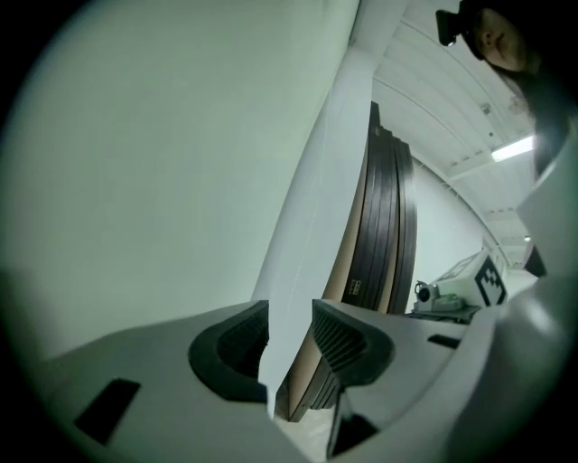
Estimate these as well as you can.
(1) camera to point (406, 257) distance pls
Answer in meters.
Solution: 0.501 meters
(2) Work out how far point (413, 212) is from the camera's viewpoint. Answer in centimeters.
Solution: 50.5 centimeters
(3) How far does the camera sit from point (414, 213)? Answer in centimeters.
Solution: 50.5 centimeters
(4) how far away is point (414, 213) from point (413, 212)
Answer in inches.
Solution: 0.4 inches
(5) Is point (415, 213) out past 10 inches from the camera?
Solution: yes
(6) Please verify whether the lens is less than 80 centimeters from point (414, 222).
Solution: yes
